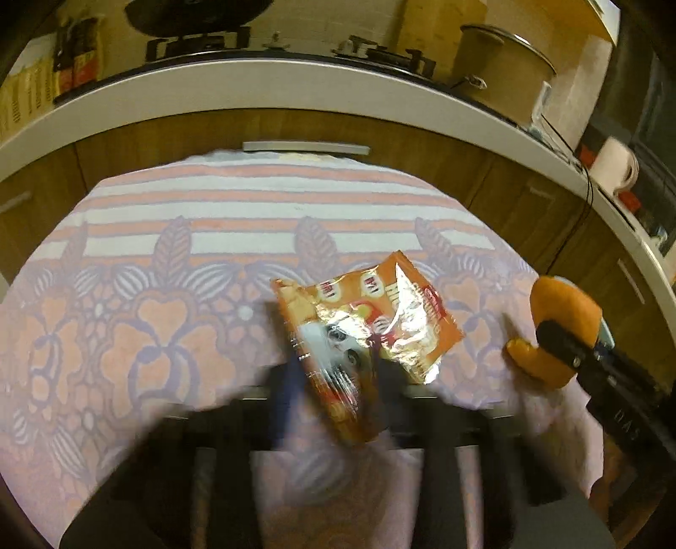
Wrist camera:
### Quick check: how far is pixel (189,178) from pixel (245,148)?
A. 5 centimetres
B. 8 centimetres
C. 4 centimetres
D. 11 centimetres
B. 8 centimetres

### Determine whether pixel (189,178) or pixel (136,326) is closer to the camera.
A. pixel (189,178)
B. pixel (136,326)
B. pixel (136,326)

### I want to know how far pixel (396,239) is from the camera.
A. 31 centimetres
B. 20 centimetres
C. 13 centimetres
B. 20 centimetres

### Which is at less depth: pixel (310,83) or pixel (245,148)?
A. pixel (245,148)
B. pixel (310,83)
B. pixel (310,83)

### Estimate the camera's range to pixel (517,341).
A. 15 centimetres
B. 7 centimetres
A. 15 centimetres

